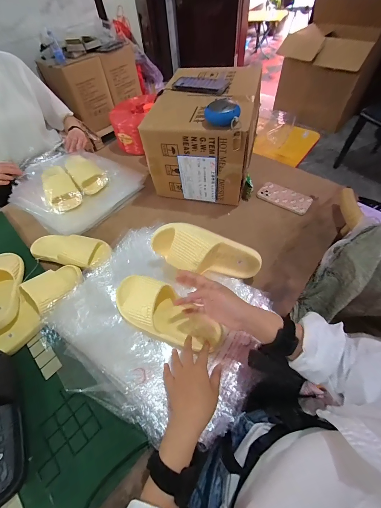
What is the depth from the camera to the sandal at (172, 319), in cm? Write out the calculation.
Edge pixels: (119, 285), (215, 348)
Real span across the view ≈ 24.9 cm
Apparent span = √((215 - 119)² + (348 - 285)²) = 115 px
Focal length ≈ 220 px
Depth = focal length · real span / apparent span = 220 · 24.9 / 115 = 47.6 cm
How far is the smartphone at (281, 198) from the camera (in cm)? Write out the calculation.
Edge pixels: (259, 189), (309, 208)
Real span across the view ≈ 17.4 cm
Apparent span = √((309 - 259)² + (208 - 189)²) = 53 px
Depth = focal length · real span / apparent span = 220 · 17.4 / 53 = 72.2 cm
